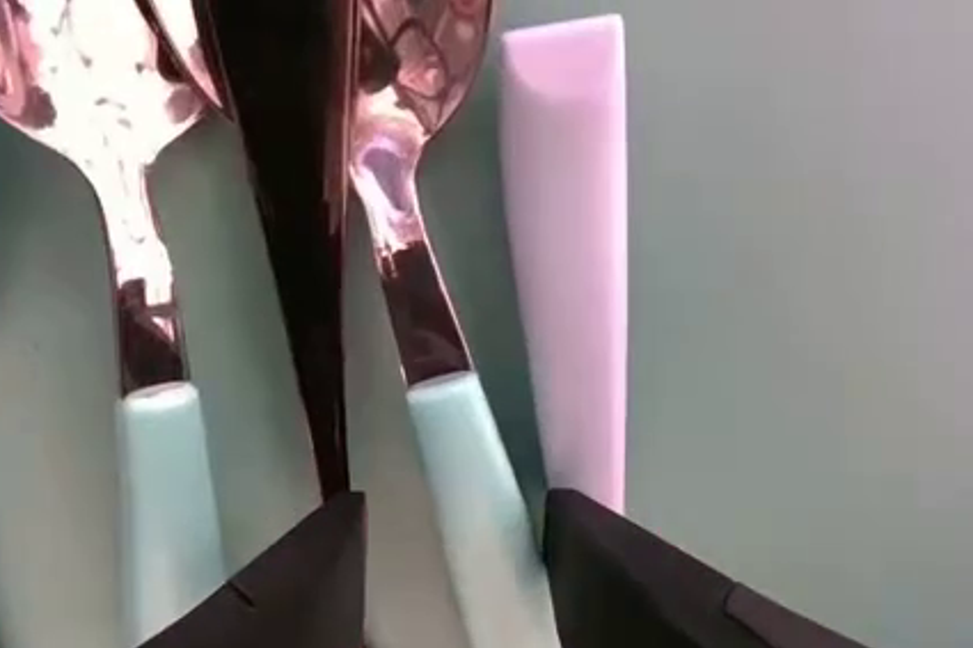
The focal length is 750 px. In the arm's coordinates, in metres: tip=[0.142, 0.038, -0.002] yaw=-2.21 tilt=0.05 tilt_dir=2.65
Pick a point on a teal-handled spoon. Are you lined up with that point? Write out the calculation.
Teal-handled spoon: pixel (461, 523)
Spot straight below the gripper: (472, 533)
Gap right in the picture ≈ -0.001 m
Gap up in the picture ≈ 0.002 m
Picture right, in the arm's axes = (cos(yaw), sin(yaw)) = (cos(-2.21), sin(-2.21)) = (-0.597, -0.803)
Picture up, in the arm's axes = (-sin(yaw), cos(yaw)) = (0.803, -0.597)
Move = gap right × picture right + gap up × picture up = -0.001 × (-0.597, -0.803) + 0.002 × (0.803, -0.597) = (0.002, 0.000) m
Goal = tip + move = (0.142, 0.038) + (0.002, 0.000) = (0.144, 0.038) m
Length of the move = √(0.002² + 0.000²) = 0.002 m
Lined up (within 0.02 m)? 0.002 < 0.02, so yes
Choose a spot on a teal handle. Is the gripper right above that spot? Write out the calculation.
Teal handle: pixel (472, 578)
Spot straight below the gripper: (472, 533)
Gap right in the picture ≈ 0.000 m
Gap up in the picture ≈ -0.007 m
Picture right, in the arm's axes = (cos(yaw), sin(yaw)) = (cos(-2.21), sin(-2.21)) = (-0.597, -0.803)
Picture up, in the arm's axes = (-sin(yaw), cos(yaw)) = (0.803, -0.597)
Move = gap right × picture right + gap up × picture up = 0.000 × (-0.597, -0.803) + (-0.007) × (0.803, -0.597) = (-0.006, 0.004) m
Goal = tip + move = (0.142, 0.038) + (-0.006, 0.004) = (0.136, 0.042) m
Length of the move = √((-0.006)² + 0.004²) = 0.007 m
Lined up (within 0.02 m)? 0.007 < 0.02, so yes
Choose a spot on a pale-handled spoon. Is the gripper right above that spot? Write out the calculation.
Pale-handled spoon: pixel (161, 500)
Spot straight below the gripper: (472, 533)
Gap right in the picture ≈ -0.044 m
Gap up in the picture ≈ 0.006 m
Picture right, in the arm's axes = (cos(yaw), sin(yaw)) = (cos(-2.21), sin(-2.21)) = (-0.597, -0.803)
Picture up, in the arm's axes = (-sin(yaw), cos(yaw)) = (0.803, -0.597)
Move = gap right × picture right + gap up × picture up = -0.044 × (-0.597, -0.803) + 0.006 × (0.803, -0.597) = (0.031, 0.032) m
Goal = tip + move = (0.142, 0.038) + (0.031, 0.032) = (0.173, 0.070) m
Length of the move = √(0.031² + 0.032²) = 0.045 m
Lined up (within 0.02 m)? 0.045 ≥ 0.02, so no
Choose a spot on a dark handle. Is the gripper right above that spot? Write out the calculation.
Dark handle: pixel (291, 202)
Spot straight below the gripper: (472, 533)
Gap right in the picture ≈ -0.025 m
Gap up in the picture ≈ 0.047 m
Picture right, in the arm's axes = (cos(yaw), sin(yaw)) = (cos(-2.21), sin(-2.21)) = (-0.597, -0.803)
Picture up, in the arm's axes = (-sin(yaw), cos(yaw)) = (0.803, -0.597)
Move = gap right × picture right + gap up × picture up = -0.025 × (-0.597, -0.803) + 0.047 × (0.803, -0.597) = (0.053, -0.008) m
Goal = tip + move = (0.142, 0.038) + (0.053, -0.008) = (0.195, 0.030) m
Length of the move = √(0.053² + (-0.008)²) = 0.054 m
Lined up (within 0.02 m)? 0.054 ≥ 0.02, so no
